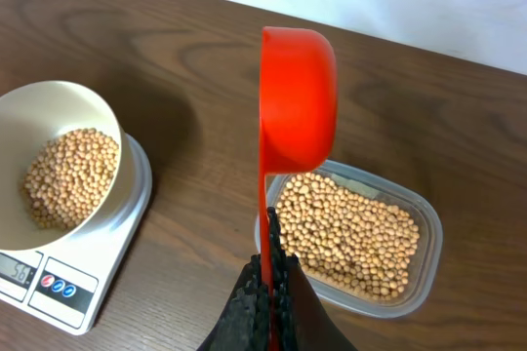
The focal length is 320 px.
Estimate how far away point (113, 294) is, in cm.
35.0
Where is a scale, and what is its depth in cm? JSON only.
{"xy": [52, 281], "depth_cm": 34.1}
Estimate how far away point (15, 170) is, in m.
0.35
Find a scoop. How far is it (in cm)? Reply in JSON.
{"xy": [297, 83], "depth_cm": 10.7}
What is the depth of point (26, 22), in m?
0.47
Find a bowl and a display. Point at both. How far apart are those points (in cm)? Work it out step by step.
Bowl: at (47, 108), depth ≈ 33.9 cm
Display: at (4, 263), depth ≈ 35.2 cm
Difference across the image ≈ 18.1 cm
Depth difference = 35.2 − 33.9 = 1.3 cm
Straight-line distance = √(difference across the image² + depth difference²) = √(18.1² + 1.3²) = 18.1 cm
